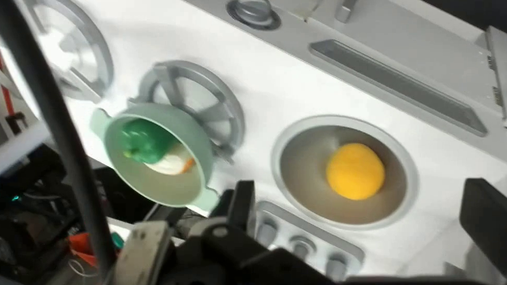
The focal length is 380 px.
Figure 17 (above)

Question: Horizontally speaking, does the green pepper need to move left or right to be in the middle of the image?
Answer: Right.

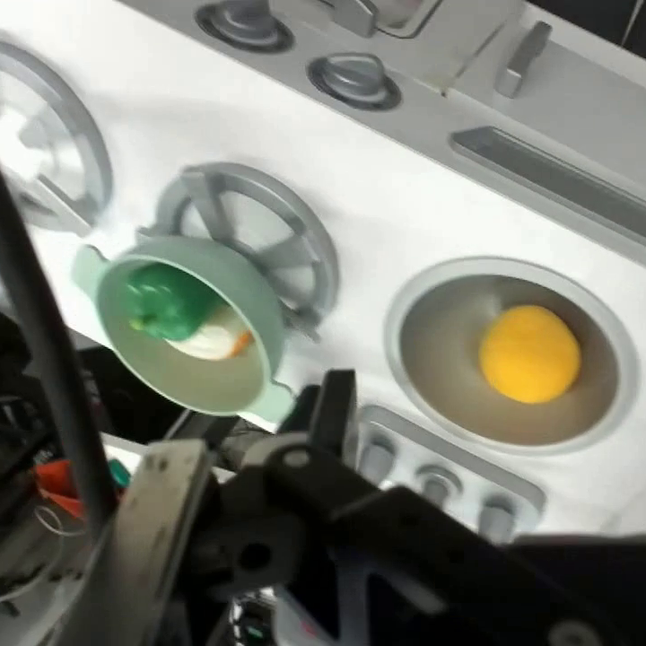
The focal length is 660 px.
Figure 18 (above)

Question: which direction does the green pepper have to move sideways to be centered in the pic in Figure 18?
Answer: Right.

